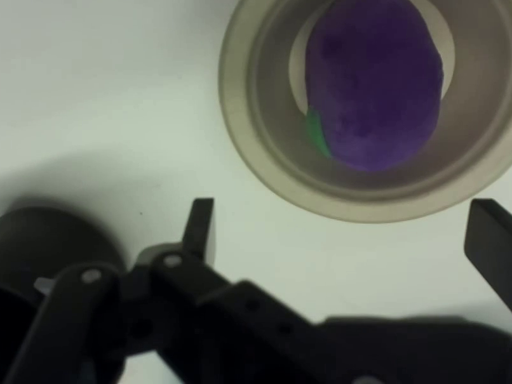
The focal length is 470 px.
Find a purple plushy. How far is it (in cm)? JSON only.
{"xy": [373, 56], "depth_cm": 18.7}
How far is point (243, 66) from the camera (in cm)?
23.1
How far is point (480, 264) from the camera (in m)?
0.149
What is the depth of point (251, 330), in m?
0.085
